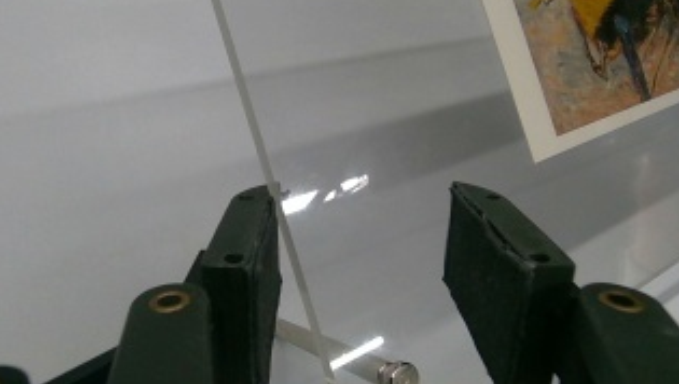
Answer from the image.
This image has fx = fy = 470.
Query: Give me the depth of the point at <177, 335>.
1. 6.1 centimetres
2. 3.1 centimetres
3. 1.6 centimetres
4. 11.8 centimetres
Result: 1.
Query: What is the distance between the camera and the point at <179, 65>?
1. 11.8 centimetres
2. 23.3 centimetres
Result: 2.
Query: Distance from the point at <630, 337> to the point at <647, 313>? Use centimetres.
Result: 0.8 centimetres
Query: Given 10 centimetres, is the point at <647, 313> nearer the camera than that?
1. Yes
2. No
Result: 1.
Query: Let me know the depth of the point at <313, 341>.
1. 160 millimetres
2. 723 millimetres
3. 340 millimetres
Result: 1.
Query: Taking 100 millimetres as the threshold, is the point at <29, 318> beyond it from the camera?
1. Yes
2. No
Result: 1.
